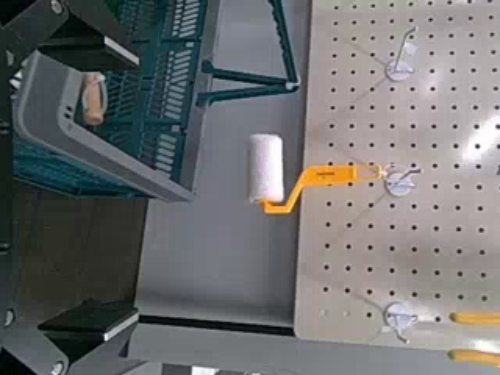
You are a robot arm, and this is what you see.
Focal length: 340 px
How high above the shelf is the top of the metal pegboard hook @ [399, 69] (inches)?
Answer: 3.9 inches.
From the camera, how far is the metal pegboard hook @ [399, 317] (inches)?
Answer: 17.0 inches.
